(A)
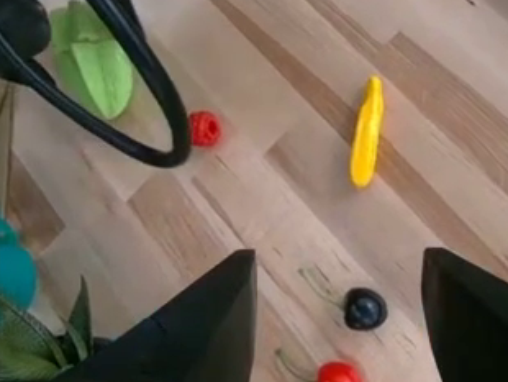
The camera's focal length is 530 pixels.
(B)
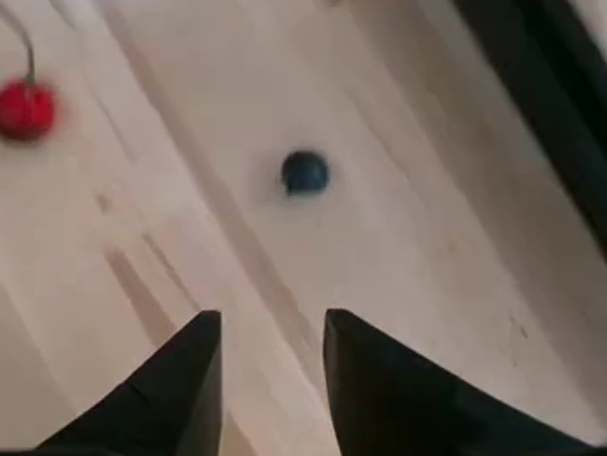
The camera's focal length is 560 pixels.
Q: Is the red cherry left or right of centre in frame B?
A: left
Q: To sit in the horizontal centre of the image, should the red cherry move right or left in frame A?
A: left
